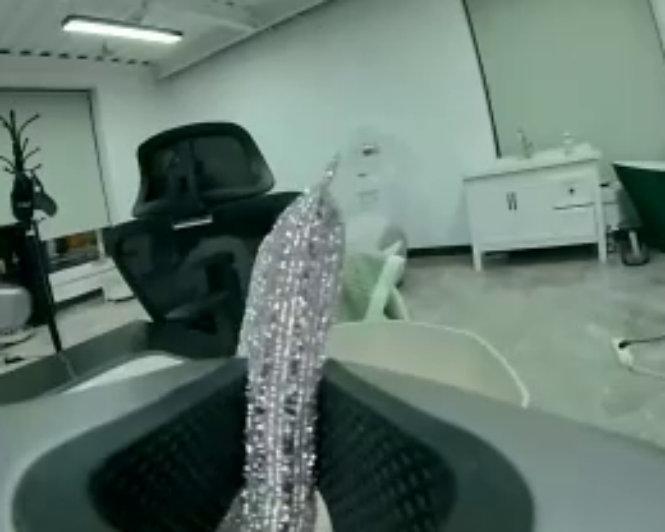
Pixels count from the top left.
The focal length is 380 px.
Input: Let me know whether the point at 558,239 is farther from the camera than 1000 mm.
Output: Yes.
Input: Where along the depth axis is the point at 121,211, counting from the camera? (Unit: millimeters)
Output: Roughly 4276 mm.
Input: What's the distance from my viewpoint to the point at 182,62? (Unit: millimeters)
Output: Roughly 4124 mm.
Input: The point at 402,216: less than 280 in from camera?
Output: Yes.
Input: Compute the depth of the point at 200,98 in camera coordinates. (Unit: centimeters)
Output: Roughly 428.4 cm.
